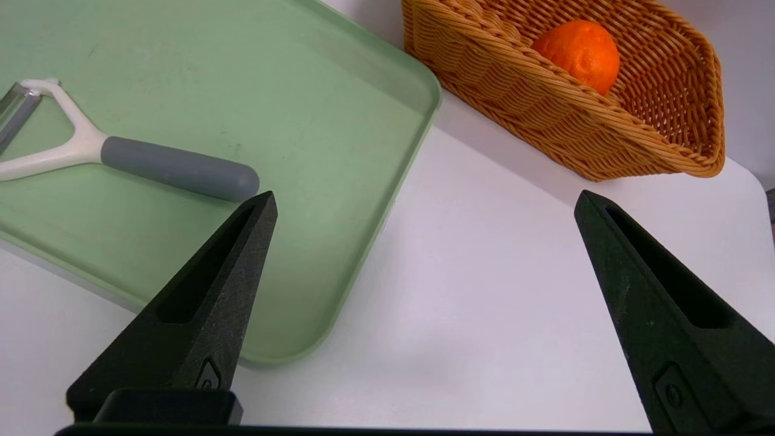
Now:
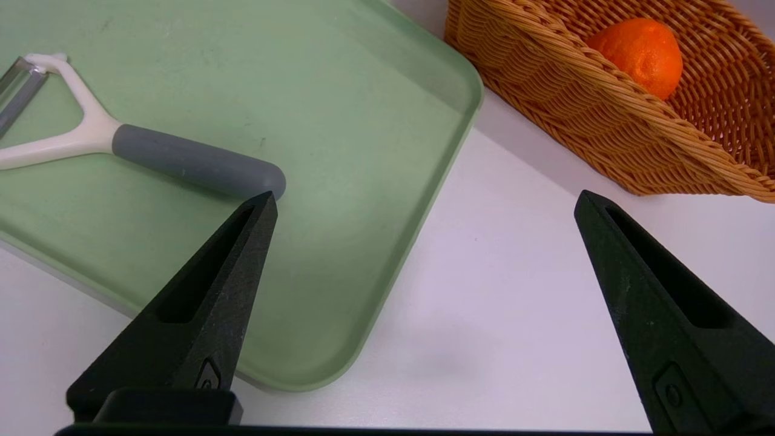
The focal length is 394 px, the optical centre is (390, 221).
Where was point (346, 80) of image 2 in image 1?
[313, 90]
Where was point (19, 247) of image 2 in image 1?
[20, 247]
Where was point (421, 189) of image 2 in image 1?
[386, 183]
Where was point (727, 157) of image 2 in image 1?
[659, 138]
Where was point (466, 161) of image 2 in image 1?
[429, 157]
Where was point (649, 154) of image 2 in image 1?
[595, 140]
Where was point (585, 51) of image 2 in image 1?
[523, 50]
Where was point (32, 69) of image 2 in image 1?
[28, 92]
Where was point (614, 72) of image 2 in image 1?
[550, 68]
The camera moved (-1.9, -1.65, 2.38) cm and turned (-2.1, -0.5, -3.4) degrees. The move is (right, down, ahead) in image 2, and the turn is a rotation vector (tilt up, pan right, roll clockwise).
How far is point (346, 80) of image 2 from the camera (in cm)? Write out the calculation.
In image 1: (313, 90)
Lens distortion: small
With the camera's turn undone = (313, 90) rotated by (2.1, 0.5, 3.4) degrees = (324, 70)
Parallax in x = 324 − 346 = -22 px
Pixels from centre = 324 − 390 = -66 px
Depth = (focal length × move right − pixels from centre × move ahead) / parallax = (394 × (-1.9) − (-66) × 2.38) / (-22) = (-748.6 − (-157.08)) / (-22) = -591.52 / (-22) = 26.9 cm
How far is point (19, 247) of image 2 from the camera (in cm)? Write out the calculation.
In image 1: (20, 247)
Lens distortion: small
With the camera's turn undone = (20, 247) rotated by (2.1, 0.5, 3.4) degrees = (26, 211)
Parallax in y = 211 − 247 = -36 px
Pixels from centre = 211 − 221 = -10 px
Depth = (focal length × move down − pixels from centre × move ahead) / parallax = (394 × (-1.65) − (-10) × 2.38) / (-36) = (-650.1 − (-23.8)) / (-36) = -626.3 / (-36) = 17.4 cm
